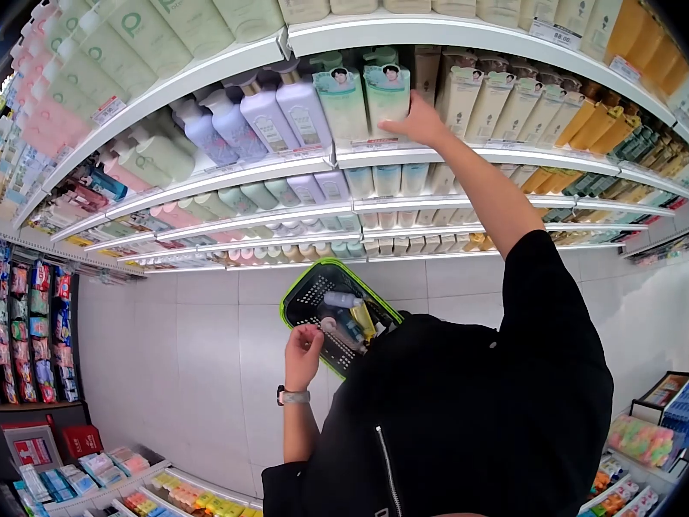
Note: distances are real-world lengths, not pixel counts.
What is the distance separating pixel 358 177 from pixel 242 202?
0.379 meters

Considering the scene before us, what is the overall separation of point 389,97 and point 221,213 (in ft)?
2.231

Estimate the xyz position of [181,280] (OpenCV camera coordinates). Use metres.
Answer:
(-1.143, 0.153, 1.604)

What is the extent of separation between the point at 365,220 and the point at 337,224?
11.4 centimetres

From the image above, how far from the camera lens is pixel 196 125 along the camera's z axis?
1.477ft

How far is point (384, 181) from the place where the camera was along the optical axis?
750 mm

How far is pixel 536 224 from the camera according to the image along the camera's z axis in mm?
321

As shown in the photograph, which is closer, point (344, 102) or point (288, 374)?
point (344, 102)

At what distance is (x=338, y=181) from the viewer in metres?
0.727

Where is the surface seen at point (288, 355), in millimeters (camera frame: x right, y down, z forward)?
(-112, 196, 505)

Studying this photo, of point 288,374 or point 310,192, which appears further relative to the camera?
point 310,192

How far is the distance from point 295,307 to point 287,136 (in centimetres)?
84.8

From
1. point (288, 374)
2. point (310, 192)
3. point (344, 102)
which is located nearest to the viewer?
point (344, 102)

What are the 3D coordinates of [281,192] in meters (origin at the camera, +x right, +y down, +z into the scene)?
(-0.187, -0.196, 0.759)

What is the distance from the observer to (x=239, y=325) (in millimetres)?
1530

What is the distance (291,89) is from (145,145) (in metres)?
0.385

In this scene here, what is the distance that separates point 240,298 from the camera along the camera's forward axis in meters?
1.566

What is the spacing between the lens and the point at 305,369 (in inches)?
19.09

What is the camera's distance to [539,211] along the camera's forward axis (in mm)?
831

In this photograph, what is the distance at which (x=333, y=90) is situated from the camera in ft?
1.269

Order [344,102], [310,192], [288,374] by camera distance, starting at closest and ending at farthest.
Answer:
[344,102], [288,374], [310,192]

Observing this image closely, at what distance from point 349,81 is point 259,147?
27.0 cm
